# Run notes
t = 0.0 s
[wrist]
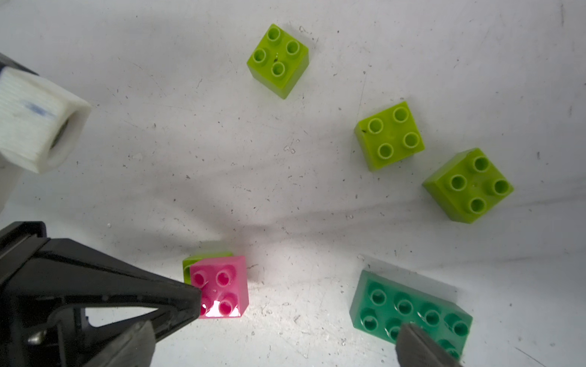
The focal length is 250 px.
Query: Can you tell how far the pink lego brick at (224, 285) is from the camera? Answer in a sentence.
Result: That's 6 inches.
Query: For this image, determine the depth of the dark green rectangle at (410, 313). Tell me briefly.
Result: 6 inches.
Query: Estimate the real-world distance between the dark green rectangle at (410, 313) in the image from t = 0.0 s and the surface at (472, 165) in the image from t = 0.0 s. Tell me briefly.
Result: Roughly 4 inches.
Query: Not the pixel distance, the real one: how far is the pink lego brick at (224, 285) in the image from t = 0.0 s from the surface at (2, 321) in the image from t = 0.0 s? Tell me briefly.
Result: About 4 inches, straight-line.
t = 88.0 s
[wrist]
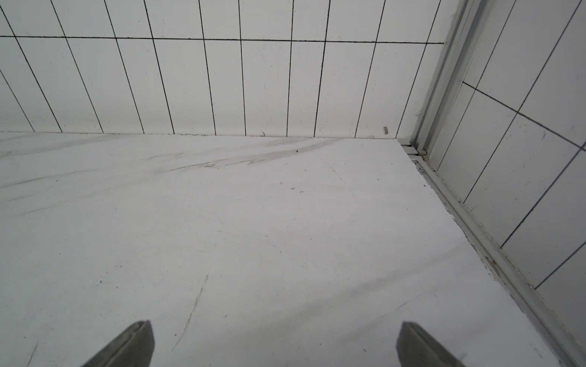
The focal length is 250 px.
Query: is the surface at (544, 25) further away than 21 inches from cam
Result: No.
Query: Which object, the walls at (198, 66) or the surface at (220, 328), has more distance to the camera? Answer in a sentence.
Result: The walls at (198, 66) are farther.
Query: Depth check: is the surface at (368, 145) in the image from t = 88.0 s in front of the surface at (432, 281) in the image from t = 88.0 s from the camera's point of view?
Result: No.
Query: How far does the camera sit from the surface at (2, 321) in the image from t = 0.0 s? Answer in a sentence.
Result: It's about 3 inches away.
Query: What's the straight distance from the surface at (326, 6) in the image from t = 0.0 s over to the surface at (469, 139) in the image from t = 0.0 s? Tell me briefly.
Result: Just about 5 inches.
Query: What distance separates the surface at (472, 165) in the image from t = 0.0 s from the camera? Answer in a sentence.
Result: I'd say 6 inches.
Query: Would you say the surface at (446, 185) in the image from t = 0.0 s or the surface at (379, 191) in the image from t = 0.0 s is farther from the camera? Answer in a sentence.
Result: The surface at (379, 191) in the image from t = 0.0 s is further away.
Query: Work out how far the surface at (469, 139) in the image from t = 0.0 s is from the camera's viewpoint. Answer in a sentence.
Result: Its depth is about 7 inches.
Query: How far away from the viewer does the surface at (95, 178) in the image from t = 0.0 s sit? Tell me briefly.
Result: Around 8 inches.
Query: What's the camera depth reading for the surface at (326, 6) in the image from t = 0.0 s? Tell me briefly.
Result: Somewhere near 8 inches.
